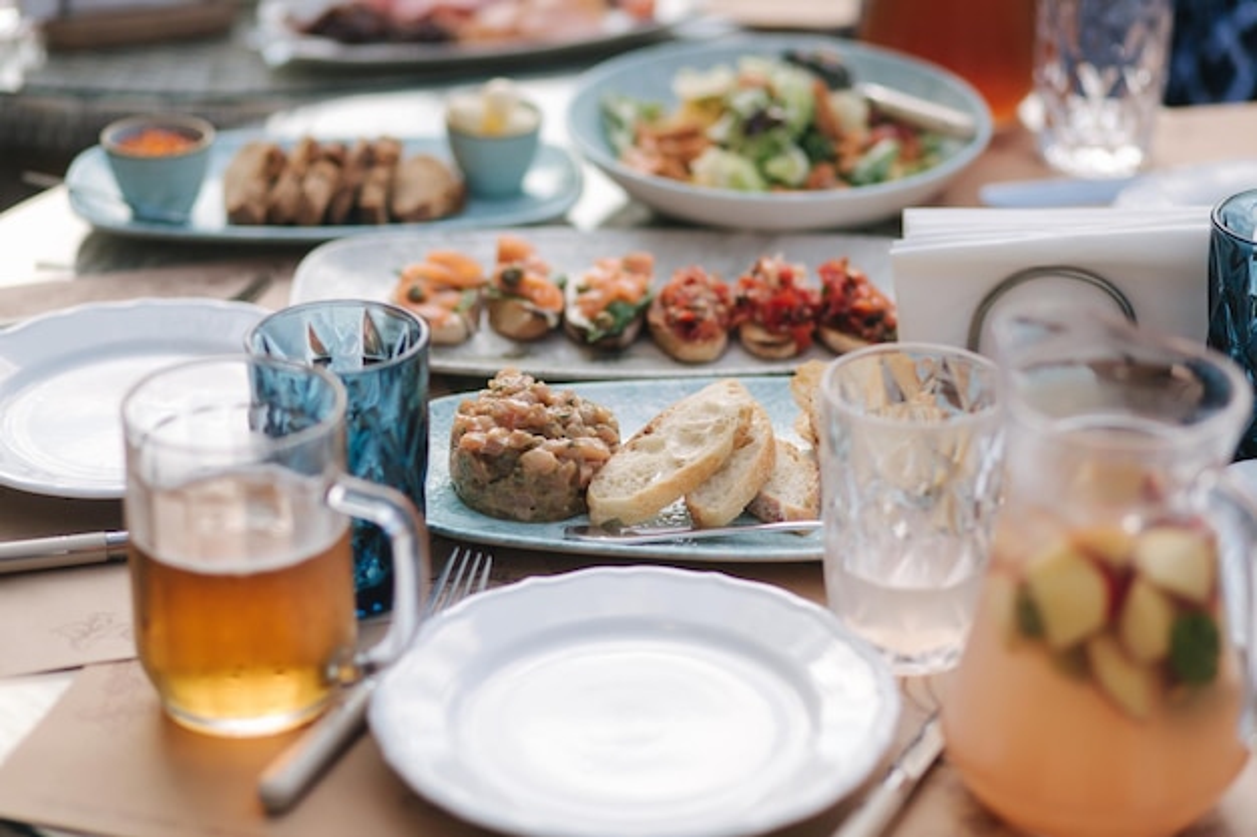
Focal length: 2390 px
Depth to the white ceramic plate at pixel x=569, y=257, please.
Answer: It's 148.3 cm away.
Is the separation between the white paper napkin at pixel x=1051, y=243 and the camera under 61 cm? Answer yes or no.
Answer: no
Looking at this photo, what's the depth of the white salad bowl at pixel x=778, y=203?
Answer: It's 147.7 cm away.
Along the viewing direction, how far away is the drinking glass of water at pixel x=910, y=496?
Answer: The camera is 99.3 cm from the drinking glass of water at pixel x=910, y=496.
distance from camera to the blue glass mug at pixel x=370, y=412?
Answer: Its depth is about 102.6 cm.
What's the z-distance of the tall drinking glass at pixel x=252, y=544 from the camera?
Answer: I'd say 92.9 cm.
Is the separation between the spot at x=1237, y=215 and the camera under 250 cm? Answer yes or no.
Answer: yes
